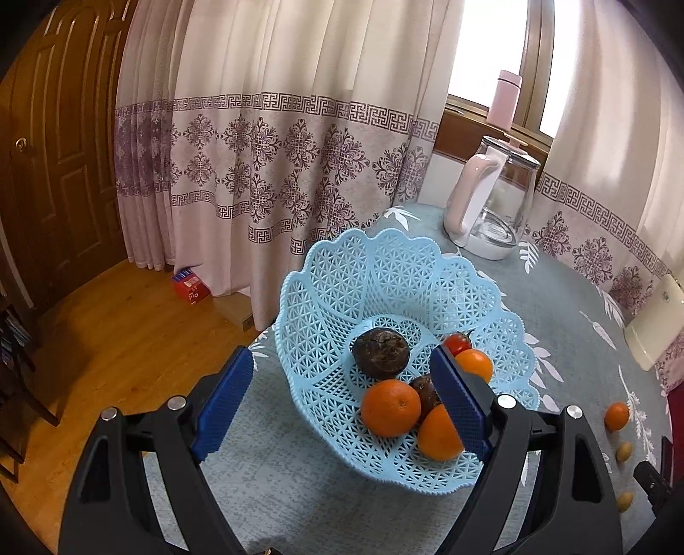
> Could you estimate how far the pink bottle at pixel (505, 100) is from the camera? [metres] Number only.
0.419
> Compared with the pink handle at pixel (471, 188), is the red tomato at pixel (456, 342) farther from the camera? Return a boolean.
false
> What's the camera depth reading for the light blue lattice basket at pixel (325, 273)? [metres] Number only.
0.205
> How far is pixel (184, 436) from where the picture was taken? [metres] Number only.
0.056
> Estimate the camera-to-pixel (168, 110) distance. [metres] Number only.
0.776
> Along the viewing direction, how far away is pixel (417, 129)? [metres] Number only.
0.520
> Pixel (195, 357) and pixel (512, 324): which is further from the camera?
pixel (195, 357)
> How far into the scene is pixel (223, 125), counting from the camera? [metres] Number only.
0.689
